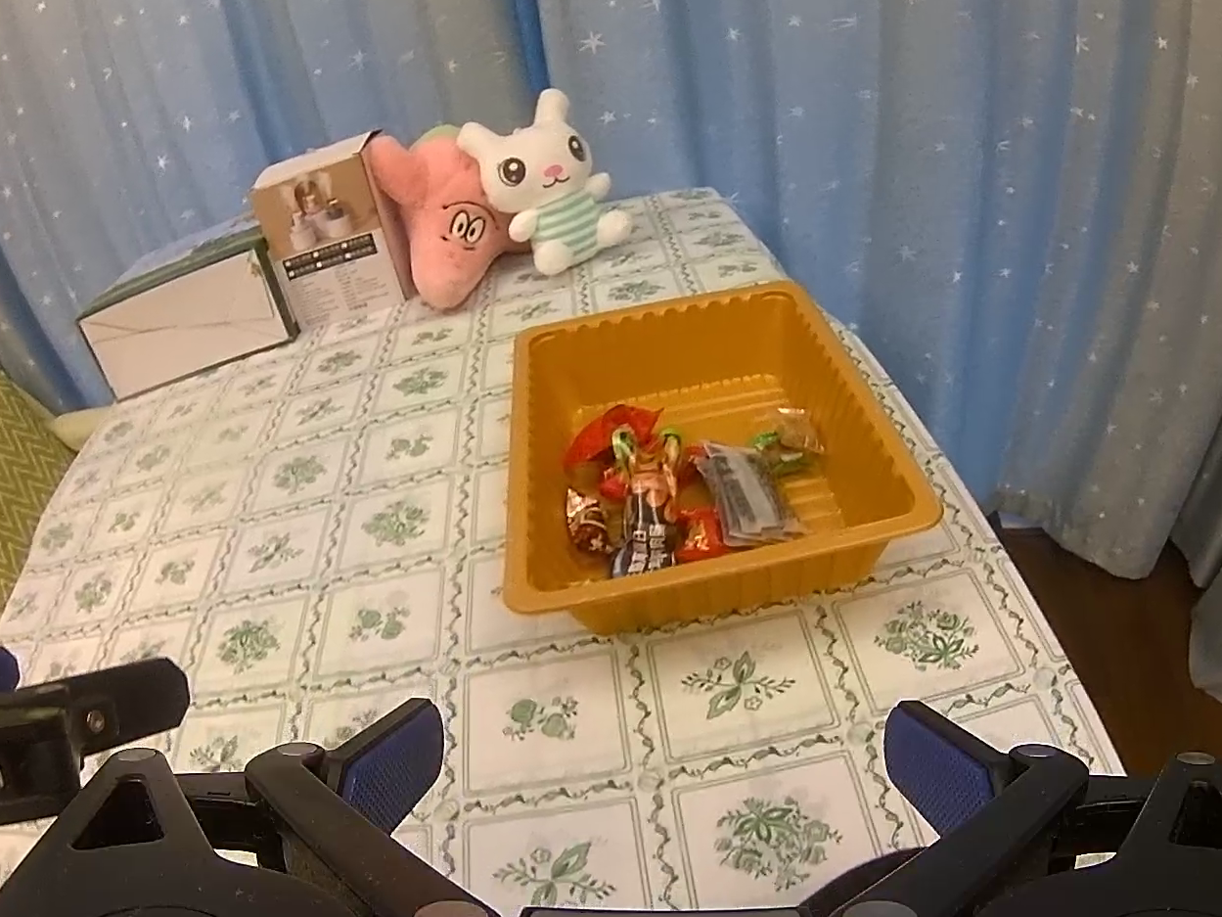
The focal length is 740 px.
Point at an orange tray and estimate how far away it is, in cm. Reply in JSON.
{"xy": [712, 361], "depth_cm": 53.7}
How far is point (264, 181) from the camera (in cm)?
62.9
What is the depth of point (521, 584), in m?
0.343
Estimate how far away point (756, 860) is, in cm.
29.6
